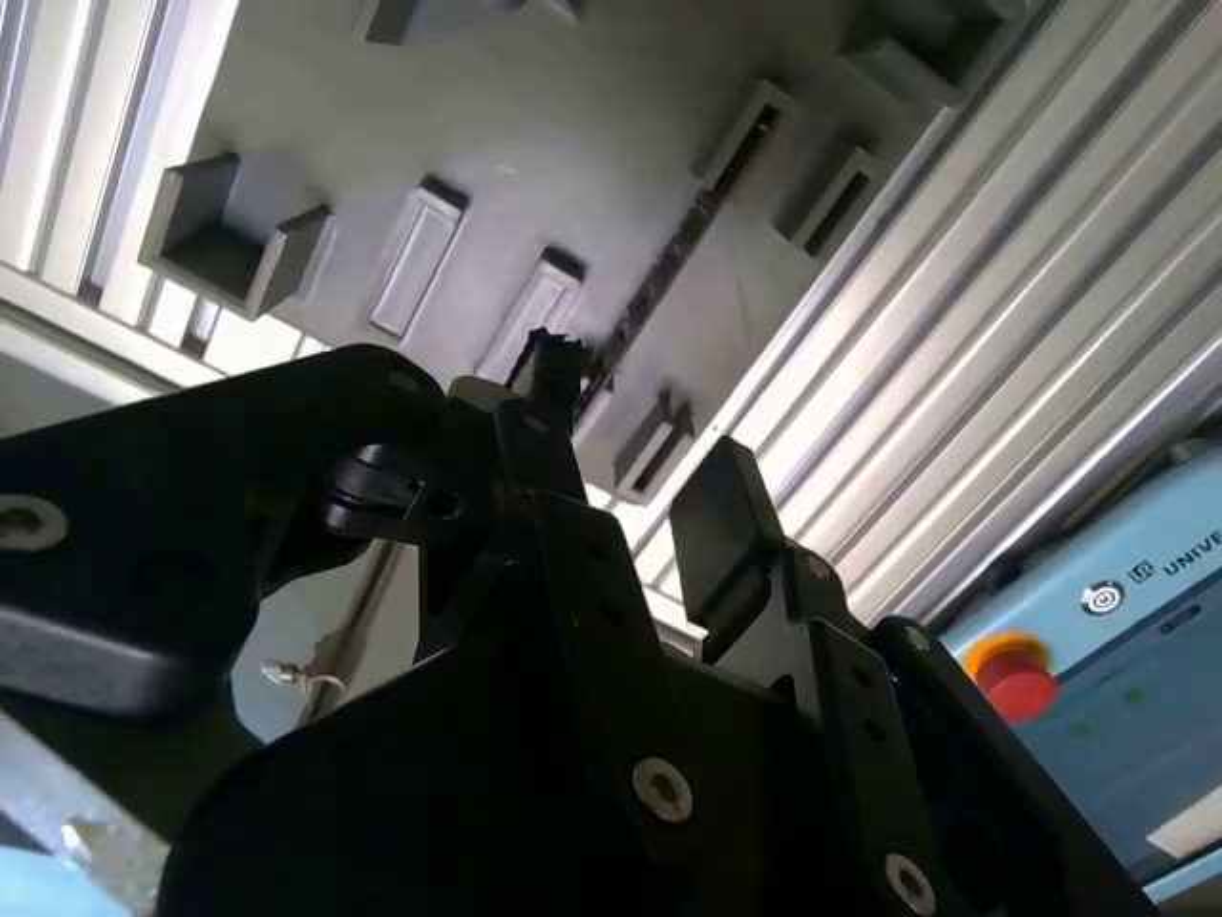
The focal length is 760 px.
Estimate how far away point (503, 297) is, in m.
0.27
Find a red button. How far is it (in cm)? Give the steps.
Pixel: (1016, 682)
Edge pixels: (994, 655), (1041, 713)
Span in the image = √((1041 - 994)² + (713 - 655)²) = 75 px
Actual span ≈ 2.9 cm
Depth = focal length · actual span / span in the image = 760 · 2.9 / 75 = 29.4 cm
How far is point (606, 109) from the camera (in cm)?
24.6
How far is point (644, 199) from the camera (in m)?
0.26
